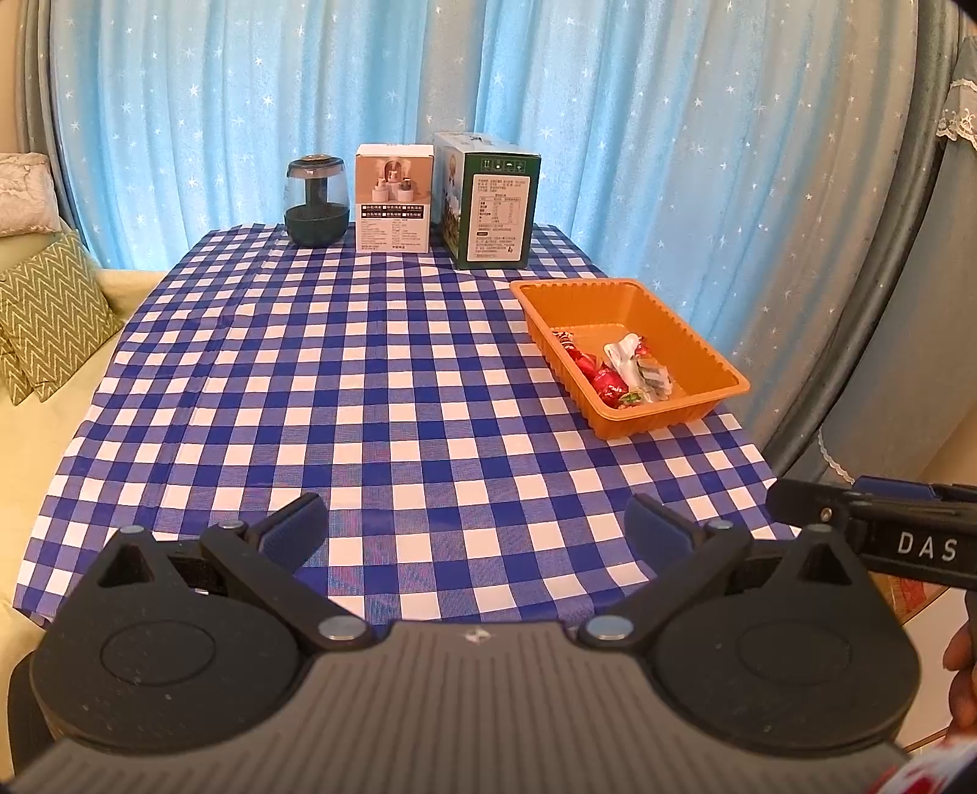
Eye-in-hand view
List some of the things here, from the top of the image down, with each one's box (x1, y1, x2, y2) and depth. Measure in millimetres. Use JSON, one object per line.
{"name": "light blue curtain", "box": [51, 0, 917, 443], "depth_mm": 837}
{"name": "dark green box", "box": [432, 133, 541, 269], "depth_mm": 661}
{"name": "white and brown box", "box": [355, 144, 434, 253], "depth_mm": 704}
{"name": "dark green humidifier", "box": [285, 155, 350, 248], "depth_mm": 757}
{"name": "orange plastic tray", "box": [510, 279, 749, 440], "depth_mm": 634}
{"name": "red wrapped candy", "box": [575, 354, 599, 383], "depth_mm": 514}
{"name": "red wrapped candy", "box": [591, 364, 630, 408], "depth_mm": 450}

